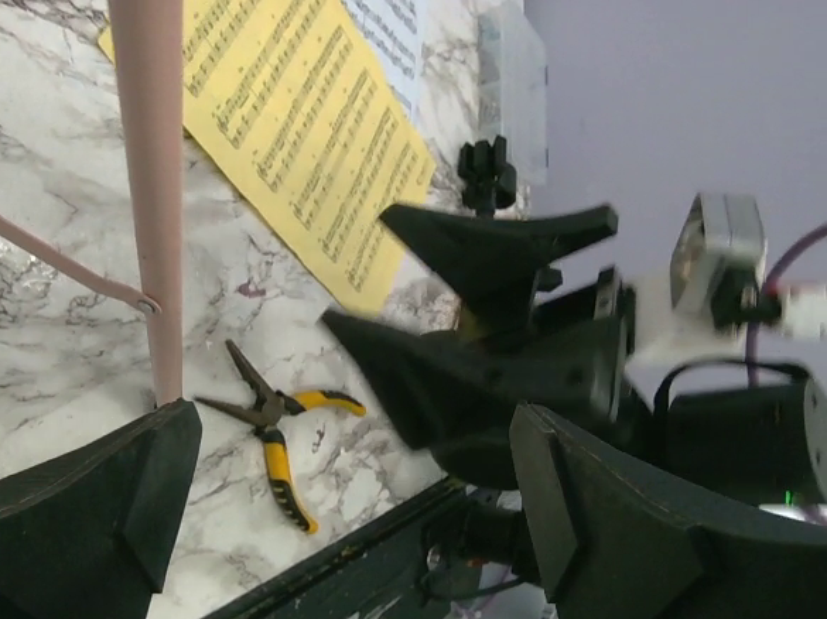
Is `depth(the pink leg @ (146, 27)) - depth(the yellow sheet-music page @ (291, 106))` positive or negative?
negative

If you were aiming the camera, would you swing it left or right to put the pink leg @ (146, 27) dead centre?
left

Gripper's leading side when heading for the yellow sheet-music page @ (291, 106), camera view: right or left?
left

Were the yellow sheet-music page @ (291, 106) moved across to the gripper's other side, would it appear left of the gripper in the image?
no

